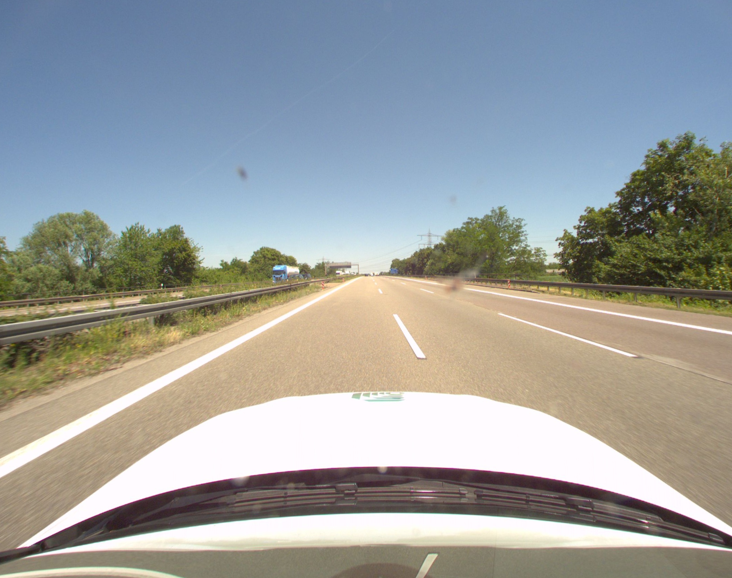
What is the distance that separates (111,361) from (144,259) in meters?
49.3

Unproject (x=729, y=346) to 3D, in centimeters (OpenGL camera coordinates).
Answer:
(709, -110, -624)

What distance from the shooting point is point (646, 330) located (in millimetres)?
7942

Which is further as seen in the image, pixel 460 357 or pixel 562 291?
pixel 562 291

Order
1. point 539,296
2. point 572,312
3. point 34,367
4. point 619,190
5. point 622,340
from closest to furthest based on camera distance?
point 34,367, point 622,340, point 572,312, point 539,296, point 619,190

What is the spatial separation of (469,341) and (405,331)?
5.51 ft

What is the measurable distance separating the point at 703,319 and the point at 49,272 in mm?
53834

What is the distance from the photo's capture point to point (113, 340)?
6.62 metres

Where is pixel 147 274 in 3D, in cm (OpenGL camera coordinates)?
(-3075, 214, -4682)

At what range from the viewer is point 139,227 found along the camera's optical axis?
47.7 meters

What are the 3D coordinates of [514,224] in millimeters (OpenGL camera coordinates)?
(27782, 11948, -59199)

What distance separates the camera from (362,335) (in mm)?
7898

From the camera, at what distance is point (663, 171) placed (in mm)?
22000

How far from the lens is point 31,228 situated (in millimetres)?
40469

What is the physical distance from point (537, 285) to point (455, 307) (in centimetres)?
1423

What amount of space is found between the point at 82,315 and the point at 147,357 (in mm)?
1431

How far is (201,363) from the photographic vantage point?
228 inches

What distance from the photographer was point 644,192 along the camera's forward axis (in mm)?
23733

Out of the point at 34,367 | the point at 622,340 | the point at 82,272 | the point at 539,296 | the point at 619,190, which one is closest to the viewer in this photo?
the point at 34,367

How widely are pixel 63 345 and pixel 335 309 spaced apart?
28.4 feet

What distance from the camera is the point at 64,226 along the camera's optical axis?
137 ft

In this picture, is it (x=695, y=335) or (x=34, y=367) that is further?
(x=695, y=335)
